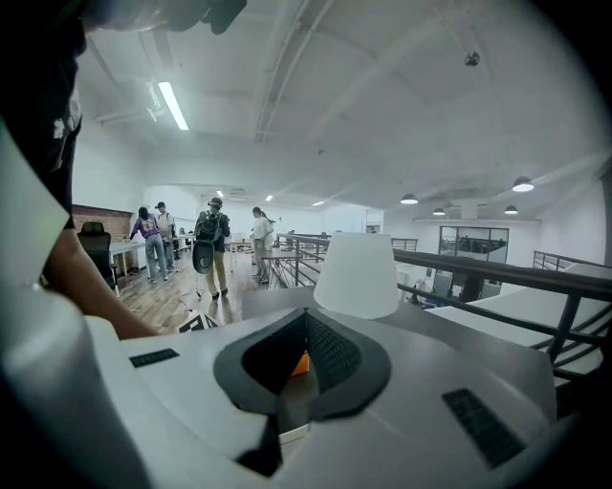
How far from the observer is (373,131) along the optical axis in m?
2.629

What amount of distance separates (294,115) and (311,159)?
50.97 inches

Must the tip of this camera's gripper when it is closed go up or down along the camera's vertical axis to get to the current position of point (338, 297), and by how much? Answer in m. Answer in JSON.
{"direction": "down", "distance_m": 0.066}

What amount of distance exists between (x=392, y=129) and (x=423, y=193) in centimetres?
349.4

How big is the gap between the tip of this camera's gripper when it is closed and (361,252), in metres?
0.216

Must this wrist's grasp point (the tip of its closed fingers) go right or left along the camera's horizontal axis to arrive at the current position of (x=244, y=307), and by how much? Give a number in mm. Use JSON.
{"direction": "left", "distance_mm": 289}

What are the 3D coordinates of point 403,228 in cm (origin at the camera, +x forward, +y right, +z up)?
(565.5, 415.3, 49.2)

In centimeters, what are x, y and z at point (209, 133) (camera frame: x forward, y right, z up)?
(247.9, -224.9, 245.2)

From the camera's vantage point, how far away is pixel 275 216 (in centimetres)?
546.9

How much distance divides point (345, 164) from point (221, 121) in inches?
129.01

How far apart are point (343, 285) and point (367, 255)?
0.256 ft

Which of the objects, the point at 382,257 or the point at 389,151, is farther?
the point at 389,151

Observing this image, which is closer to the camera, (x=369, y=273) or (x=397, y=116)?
(x=369, y=273)

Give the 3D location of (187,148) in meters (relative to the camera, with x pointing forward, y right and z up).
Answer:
(2.609, -2.987, 2.280)

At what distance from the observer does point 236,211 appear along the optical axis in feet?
17.769

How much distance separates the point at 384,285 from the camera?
26.9 cm

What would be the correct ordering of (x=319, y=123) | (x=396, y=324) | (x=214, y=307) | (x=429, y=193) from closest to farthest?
(x=396, y=324), (x=214, y=307), (x=319, y=123), (x=429, y=193)

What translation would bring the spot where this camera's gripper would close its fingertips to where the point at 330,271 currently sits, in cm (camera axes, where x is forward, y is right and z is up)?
(21.1, 5.7, -1.8)

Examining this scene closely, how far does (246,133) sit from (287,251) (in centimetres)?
279.8

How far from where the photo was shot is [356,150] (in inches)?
131.68

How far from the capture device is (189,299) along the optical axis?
76.71 inches

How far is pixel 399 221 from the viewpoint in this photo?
5619mm

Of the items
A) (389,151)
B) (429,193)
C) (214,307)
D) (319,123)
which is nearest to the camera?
(214,307)

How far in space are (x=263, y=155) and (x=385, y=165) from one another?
3.493 metres

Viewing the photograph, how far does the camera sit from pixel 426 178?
3.816m

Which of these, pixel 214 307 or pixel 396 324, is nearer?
pixel 396 324

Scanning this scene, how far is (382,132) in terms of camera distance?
8.525 feet
